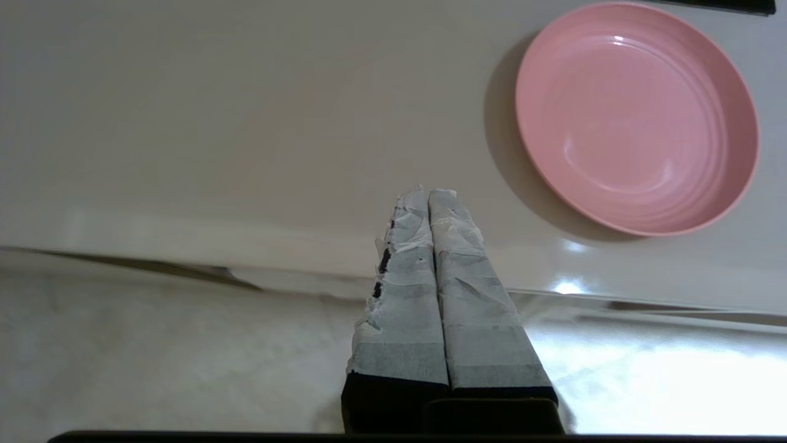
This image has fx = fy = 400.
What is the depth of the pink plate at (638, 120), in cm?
30.7
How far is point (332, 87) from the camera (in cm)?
31.5
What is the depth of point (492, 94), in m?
0.328
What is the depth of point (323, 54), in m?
0.320
